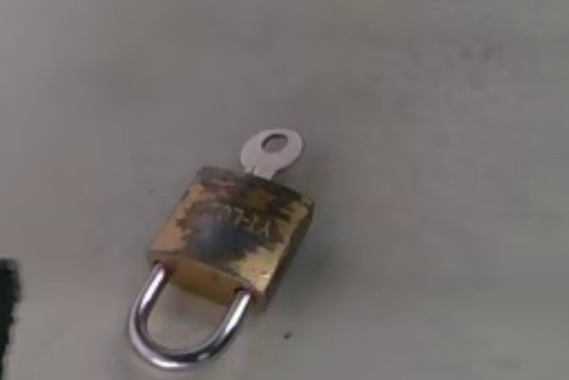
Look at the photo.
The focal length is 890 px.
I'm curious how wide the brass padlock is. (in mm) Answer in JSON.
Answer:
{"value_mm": 24}
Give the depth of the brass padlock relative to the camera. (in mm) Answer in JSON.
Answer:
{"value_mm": 158}
